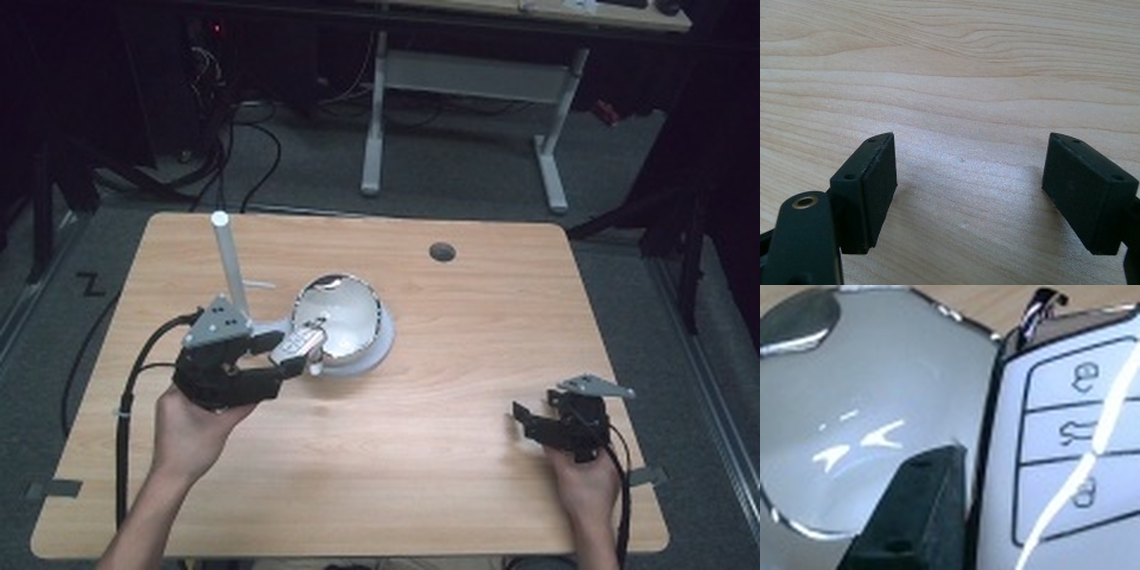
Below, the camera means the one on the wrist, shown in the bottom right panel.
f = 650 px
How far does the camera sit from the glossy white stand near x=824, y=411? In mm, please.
301

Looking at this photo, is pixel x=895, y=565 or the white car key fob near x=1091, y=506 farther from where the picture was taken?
white car key fob near x=1091, y=506

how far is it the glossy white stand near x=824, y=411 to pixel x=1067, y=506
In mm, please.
211

